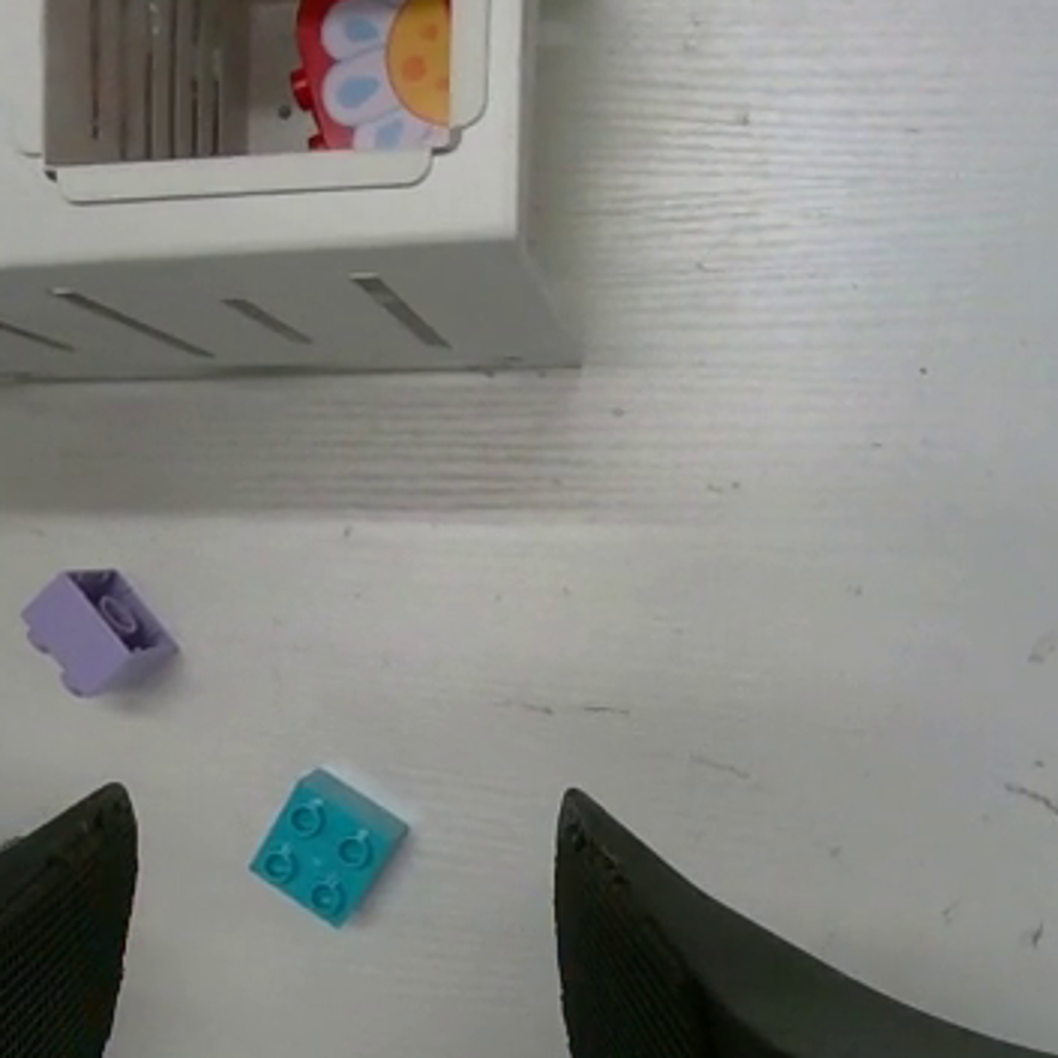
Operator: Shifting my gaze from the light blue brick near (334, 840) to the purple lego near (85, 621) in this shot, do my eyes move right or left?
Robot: left
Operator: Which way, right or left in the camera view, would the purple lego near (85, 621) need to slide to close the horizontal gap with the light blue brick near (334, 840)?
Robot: right
